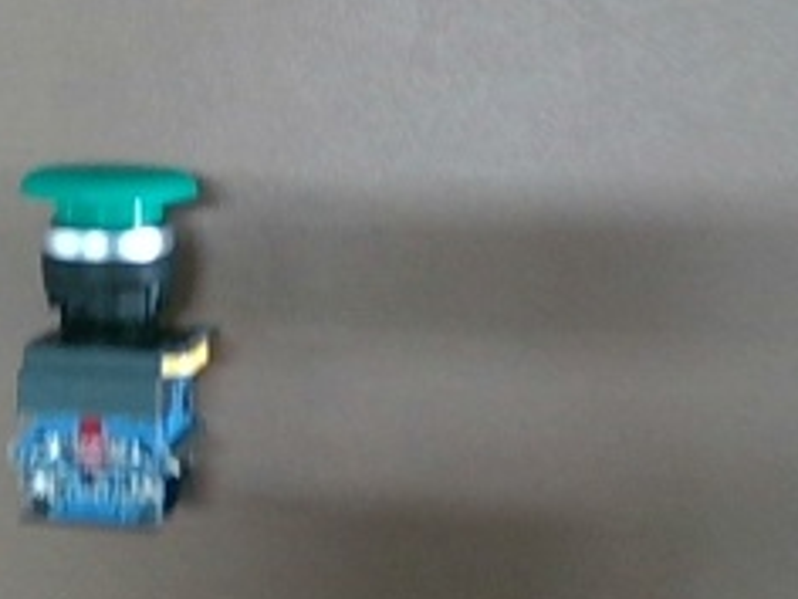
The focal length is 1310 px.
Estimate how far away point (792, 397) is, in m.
0.293
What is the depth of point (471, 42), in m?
0.296
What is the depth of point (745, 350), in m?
0.293
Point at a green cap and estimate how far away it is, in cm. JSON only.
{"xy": [92, 191], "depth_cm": 27.9}
